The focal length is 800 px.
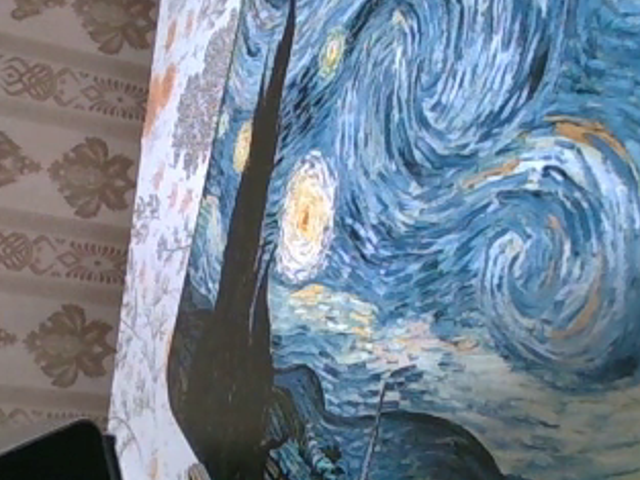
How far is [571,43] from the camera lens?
8.9 cm

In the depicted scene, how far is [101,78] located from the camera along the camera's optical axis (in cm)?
67.1

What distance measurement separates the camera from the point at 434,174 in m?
0.108

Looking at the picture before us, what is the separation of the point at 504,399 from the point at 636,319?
0.019 meters

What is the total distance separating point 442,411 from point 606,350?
1.03 inches

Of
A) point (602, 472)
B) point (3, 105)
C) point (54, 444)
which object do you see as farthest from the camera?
point (3, 105)

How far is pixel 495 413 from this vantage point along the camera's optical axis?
3.56 inches

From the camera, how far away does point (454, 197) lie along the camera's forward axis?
0.103 m

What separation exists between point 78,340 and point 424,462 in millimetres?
587

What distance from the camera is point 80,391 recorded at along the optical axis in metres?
0.643

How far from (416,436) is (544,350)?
0.081 feet

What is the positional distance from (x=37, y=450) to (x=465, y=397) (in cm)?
10.1

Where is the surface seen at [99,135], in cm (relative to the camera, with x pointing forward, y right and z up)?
(66.6, -18.7, 8.8)

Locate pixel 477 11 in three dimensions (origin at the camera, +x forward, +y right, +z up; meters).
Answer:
(0.106, 0.020, 0.029)

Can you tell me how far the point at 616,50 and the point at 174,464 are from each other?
374 mm

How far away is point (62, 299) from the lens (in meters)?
0.643

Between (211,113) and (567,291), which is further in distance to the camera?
(211,113)

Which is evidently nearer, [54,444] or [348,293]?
[348,293]

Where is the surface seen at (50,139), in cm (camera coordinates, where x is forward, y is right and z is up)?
(64.8, -22.3, 8.3)

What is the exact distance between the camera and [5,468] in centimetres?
15.1

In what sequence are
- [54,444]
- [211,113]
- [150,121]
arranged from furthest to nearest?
1. [150,121]
2. [211,113]
3. [54,444]

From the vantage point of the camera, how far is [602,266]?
3.16 inches

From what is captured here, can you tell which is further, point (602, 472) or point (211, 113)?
point (211, 113)
